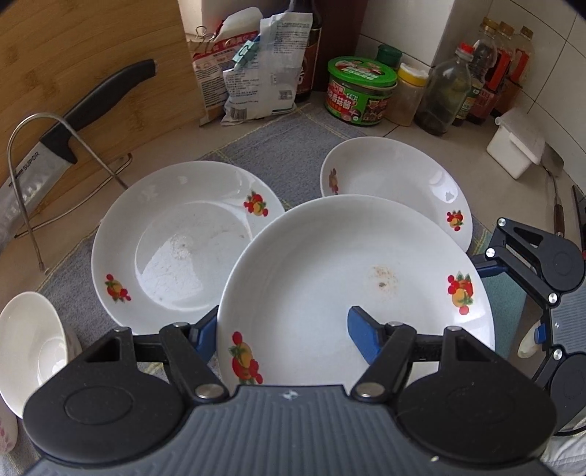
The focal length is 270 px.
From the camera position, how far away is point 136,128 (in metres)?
0.23

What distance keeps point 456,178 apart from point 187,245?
0.38 metres

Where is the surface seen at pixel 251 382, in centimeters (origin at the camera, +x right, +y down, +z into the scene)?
(-2.0, 7.1, 12.9)

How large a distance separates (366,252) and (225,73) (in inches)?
11.02

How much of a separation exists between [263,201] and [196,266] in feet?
0.28

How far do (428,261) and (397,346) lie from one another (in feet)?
0.37

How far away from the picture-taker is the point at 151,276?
0.23 meters

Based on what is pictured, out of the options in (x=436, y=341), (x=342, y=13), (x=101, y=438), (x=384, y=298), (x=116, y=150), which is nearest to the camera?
(x=101, y=438)

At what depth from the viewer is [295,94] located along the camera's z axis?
1.129 feet

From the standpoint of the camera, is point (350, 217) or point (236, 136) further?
point (236, 136)

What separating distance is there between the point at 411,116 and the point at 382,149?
0.14 metres

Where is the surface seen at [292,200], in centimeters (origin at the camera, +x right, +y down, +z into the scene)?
(0.3, -4.8, 28.8)

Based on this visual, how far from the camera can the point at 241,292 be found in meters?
0.14

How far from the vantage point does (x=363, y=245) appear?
17.6 centimetres

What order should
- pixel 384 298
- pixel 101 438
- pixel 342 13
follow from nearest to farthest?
pixel 101 438 → pixel 384 298 → pixel 342 13

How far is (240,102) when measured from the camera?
32.3 cm

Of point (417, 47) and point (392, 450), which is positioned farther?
point (417, 47)

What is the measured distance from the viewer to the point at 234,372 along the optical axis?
0.12 metres

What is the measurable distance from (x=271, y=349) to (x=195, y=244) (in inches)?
5.56

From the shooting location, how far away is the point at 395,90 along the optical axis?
35.7 centimetres

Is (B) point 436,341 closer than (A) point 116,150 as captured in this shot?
Yes

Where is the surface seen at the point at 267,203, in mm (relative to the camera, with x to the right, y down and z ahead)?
(-21, -39, 251)

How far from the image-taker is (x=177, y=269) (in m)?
0.23
